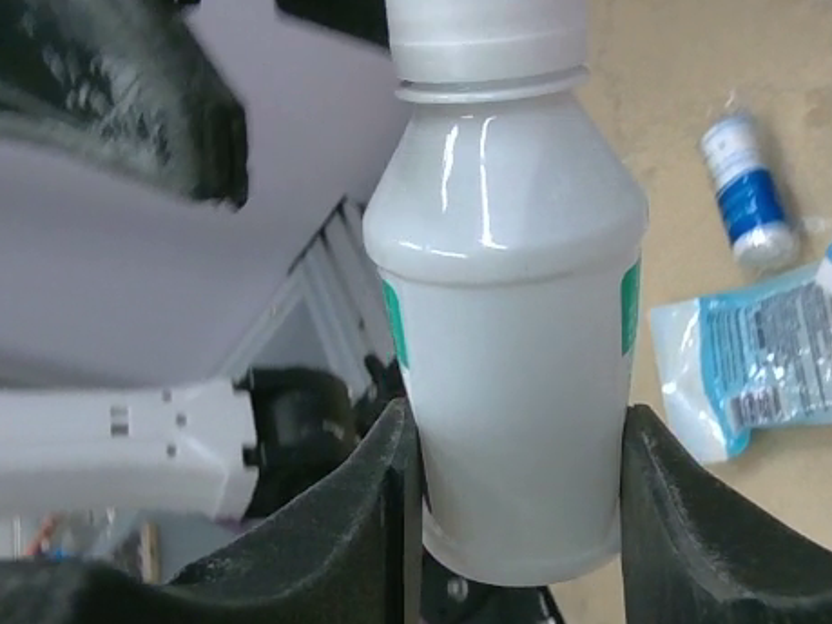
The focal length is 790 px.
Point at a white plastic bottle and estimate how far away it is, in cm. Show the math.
Position in the image: (506, 214)
Endpoints: (377, 266), (637, 266)
Size in the image = 637 - 377 = 260 px
Physical size ≈ 3.9 cm
Depth = focal length · physical size / size in the image = 790 · 3.9 / 260 = 11.8 cm
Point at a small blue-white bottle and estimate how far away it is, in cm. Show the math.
Position in the image: (762, 236)
Endpoints: (720, 120), (774, 268)
Size in the image = √((774 - 720)² + (268 - 120)²) = 158 px
Physical size ≈ 8.8 cm
Depth = focal length · physical size / size in the image = 790 · 8.8 / 158 = 44.0 cm
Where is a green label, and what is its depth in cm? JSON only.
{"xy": [388, 294], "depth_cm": 12.3}
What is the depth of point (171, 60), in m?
0.086
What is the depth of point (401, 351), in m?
0.127
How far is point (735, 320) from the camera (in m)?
0.409
